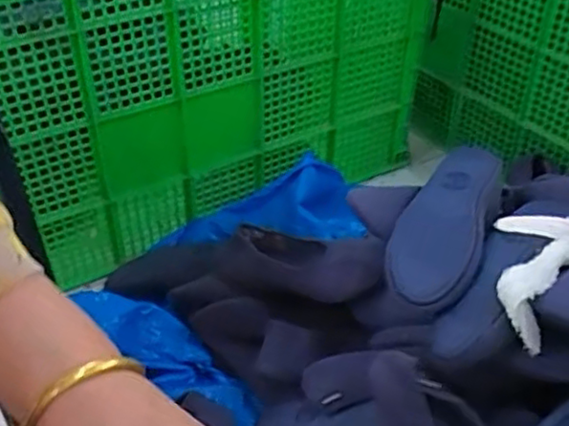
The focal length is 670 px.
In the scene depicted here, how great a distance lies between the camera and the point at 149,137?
3.478 feet

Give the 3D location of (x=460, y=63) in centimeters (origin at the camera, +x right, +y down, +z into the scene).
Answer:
(35.2, -29.9, 135.8)

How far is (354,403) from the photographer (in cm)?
78.0

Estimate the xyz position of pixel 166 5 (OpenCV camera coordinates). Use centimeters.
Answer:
(-16.9, -29.9, 96.1)

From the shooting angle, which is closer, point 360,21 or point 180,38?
point 180,38

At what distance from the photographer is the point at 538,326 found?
69.4cm

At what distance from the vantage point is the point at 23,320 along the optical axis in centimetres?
25.7

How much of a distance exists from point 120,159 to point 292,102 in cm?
32.5

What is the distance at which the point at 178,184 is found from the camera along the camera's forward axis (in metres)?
1.14

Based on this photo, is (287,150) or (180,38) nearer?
(180,38)

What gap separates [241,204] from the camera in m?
1.24

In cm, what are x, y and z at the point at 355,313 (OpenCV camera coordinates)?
(9.2, 13.1, 87.9)

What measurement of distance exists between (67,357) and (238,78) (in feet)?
2.94

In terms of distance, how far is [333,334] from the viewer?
88.1 centimetres

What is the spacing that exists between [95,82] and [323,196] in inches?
18.28

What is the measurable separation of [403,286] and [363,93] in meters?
0.62

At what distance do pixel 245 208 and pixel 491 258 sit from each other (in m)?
0.57

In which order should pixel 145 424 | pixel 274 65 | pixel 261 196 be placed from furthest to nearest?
pixel 261 196 > pixel 274 65 > pixel 145 424

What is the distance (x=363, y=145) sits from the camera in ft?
4.55

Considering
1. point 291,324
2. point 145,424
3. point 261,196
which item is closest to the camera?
point 145,424

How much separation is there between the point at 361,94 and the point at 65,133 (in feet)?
1.89

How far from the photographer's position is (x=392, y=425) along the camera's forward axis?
727 millimetres

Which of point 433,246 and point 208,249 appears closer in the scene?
point 433,246
